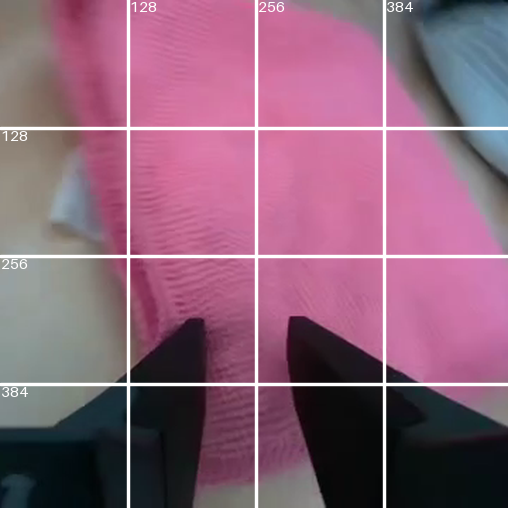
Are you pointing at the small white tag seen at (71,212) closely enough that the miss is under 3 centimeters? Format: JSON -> {"estimate": false}
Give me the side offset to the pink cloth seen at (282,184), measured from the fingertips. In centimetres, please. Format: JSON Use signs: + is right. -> {"right_cm": 1.6}
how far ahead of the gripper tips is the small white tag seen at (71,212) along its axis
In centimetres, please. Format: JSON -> {"estimate_cm": 1.9}
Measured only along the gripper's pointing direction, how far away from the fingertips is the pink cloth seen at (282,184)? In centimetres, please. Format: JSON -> {"estimate_cm": 4.8}
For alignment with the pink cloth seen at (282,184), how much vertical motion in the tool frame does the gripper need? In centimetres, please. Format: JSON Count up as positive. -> {"up_cm": 2.8}
